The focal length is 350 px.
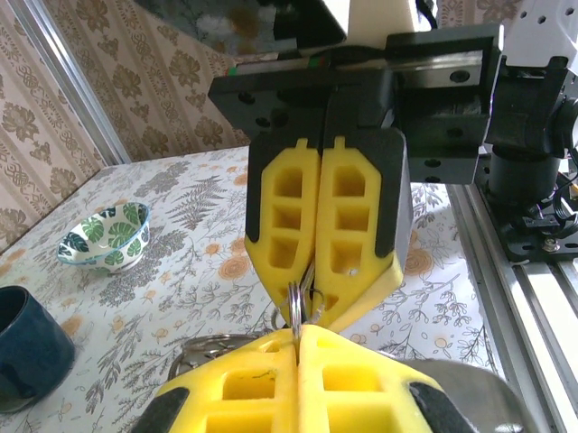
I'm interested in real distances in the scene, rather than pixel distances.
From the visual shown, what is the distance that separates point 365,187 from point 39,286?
54.0cm

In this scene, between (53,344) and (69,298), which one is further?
(69,298)

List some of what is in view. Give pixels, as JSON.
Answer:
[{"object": "keyring", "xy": [295, 308]}]

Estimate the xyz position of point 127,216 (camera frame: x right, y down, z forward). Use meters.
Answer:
(-0.237, -0.001, 0.505)

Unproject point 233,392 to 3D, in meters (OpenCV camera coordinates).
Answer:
(-0.012, 0.037, 0.073)

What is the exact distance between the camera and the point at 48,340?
0.331m

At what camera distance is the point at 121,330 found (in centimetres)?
38.1

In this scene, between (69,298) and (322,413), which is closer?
(322,413)

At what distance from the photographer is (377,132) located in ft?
0.356

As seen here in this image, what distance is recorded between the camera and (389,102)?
111 millimetres

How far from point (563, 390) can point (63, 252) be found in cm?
52.5

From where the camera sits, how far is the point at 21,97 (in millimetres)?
654

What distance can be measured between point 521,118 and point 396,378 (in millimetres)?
326

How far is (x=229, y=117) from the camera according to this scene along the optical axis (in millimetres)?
145

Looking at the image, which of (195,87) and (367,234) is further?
(195,87)

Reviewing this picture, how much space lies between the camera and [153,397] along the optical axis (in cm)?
30.7

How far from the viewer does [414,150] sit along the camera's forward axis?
0.145 meters
